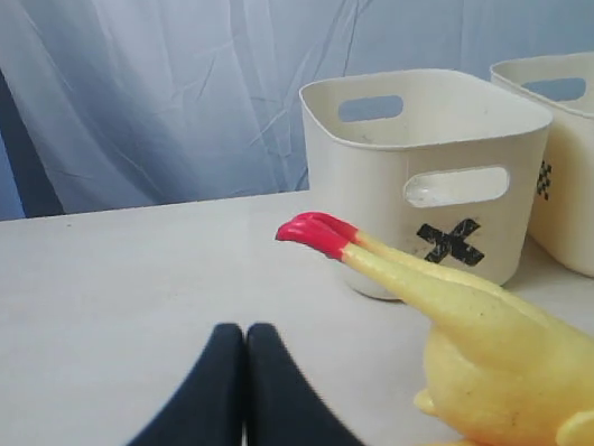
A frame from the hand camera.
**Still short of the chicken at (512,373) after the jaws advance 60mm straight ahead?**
Yes

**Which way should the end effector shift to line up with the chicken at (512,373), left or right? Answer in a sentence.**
I'd say right.

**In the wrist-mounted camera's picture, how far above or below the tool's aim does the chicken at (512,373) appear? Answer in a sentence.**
Offset is 95mm down.

